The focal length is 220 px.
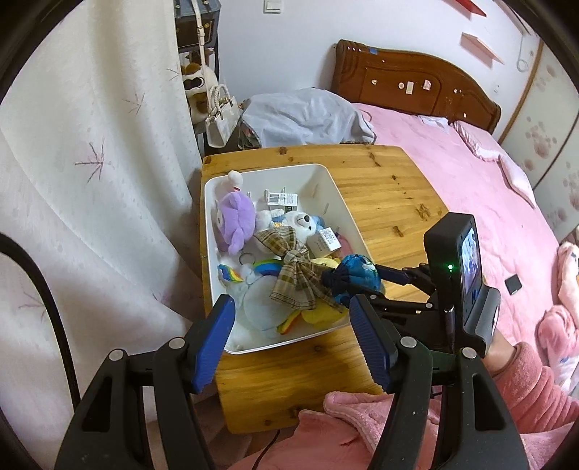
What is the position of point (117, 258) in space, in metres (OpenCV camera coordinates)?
(-0.258, 0.023, 0.259)

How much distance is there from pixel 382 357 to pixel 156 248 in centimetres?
40.2

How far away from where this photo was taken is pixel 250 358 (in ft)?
1.000

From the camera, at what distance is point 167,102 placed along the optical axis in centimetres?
37.2

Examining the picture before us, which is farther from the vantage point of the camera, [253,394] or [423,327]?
[253,394]

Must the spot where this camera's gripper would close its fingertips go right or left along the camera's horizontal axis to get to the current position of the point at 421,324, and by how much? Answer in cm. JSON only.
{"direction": "right", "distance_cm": 12.2}

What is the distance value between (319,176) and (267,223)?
0.154 metres

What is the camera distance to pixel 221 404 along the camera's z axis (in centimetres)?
26.2

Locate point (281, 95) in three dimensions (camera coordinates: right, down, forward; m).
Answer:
(-0.037, -0.636, 0.810)

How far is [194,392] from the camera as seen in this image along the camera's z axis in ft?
0.204

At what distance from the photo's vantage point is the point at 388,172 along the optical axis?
0.555 m

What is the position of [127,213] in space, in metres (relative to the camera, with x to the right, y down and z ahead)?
(-0.240, -0.043, 0.264)

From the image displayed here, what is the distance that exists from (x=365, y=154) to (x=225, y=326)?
62.7cm

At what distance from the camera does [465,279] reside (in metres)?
0.138

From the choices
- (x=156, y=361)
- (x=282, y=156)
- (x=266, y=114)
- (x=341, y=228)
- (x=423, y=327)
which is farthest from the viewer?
(x=266, y=114)

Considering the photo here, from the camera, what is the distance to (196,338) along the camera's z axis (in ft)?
0.270

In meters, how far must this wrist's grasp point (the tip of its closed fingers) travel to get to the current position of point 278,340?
0.206

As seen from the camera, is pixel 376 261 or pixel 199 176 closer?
pixel 376 261

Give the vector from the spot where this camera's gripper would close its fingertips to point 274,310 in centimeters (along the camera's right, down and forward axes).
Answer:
(-2.2, 5.9, 17.1)

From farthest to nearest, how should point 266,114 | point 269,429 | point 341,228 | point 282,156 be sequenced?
1. point 266,114
2. point 282,156
3. point 341,228
4. point 269,429

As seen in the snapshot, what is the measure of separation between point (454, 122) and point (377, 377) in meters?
1.837

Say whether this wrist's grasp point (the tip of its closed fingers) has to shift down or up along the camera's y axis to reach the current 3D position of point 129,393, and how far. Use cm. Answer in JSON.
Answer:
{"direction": "down", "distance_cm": 2.1}

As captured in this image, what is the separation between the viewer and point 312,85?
965 millimetres

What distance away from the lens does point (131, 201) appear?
0.266 metres

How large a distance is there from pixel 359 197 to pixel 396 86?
98.1 cm

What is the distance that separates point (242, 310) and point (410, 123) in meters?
1.281
